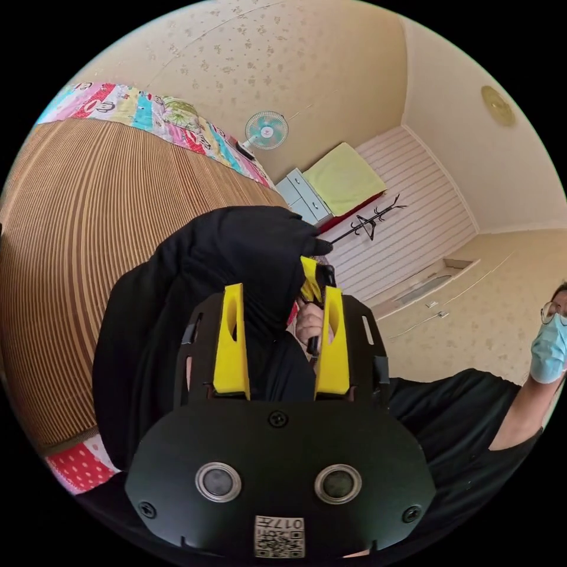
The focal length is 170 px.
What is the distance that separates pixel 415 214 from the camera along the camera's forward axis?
2103mm

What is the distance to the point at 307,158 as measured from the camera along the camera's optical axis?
2014mm

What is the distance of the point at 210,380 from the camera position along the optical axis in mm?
61

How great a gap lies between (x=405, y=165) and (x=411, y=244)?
1401mm

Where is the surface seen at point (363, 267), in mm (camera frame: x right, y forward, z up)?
(1350, 2715, 382)

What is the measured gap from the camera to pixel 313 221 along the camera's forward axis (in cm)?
224.7

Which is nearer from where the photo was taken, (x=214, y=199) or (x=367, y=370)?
(x=367, y=370)

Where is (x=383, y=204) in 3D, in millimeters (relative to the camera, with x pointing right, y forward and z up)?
(1586, 2239, 1382)

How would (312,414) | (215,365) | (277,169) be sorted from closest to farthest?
(312,414), (215,365), (277,169)

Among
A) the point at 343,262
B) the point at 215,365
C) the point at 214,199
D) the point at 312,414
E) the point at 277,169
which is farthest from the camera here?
the point at 343,262

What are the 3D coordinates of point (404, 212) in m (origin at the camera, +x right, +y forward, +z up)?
(1.940, 2.168, 1.250)

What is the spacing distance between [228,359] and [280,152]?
241.0 centimetres

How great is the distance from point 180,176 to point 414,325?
1.920m

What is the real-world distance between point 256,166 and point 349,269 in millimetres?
2220

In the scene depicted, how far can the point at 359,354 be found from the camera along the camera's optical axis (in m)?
0.073

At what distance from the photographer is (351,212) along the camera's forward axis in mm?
2407

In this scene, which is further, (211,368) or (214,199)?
(214,199)

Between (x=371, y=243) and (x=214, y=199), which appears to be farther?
(x=371, y=243)

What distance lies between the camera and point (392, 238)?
2.381m

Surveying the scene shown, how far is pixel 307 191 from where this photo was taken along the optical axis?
2186 mm

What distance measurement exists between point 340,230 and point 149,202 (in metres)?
2.728

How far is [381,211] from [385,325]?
174.5cm

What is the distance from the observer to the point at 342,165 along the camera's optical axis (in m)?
2.013
